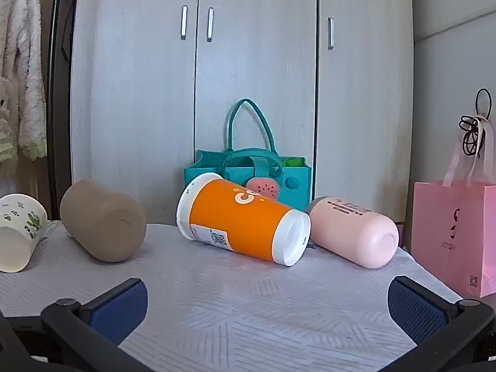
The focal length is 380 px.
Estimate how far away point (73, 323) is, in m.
0.075
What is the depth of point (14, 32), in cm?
70.8
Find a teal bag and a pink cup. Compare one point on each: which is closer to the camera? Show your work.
Teal bag: at (249, 167), depth ≈ 87.1 cm
Pink cup: at (355, 230), depth ≈ 37.8 cm
Comparison: 37.8 < 87.1
Closer to the camera: pink cup
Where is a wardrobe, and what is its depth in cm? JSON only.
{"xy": [241, 22], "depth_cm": 95.2}
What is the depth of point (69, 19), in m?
1.090
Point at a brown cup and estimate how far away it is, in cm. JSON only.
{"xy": [103, 221], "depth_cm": 34.4}
